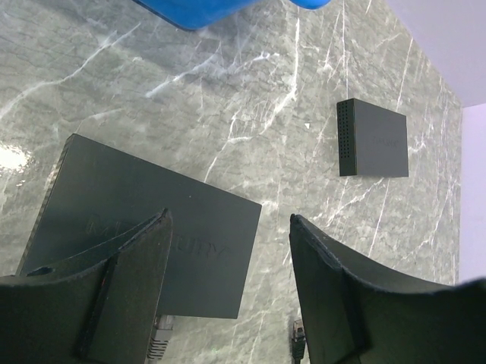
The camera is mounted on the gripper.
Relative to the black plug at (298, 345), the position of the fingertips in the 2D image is higher.
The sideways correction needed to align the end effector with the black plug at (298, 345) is 6.7 centimetres right.
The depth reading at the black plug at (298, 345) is 32.2 centimetres.
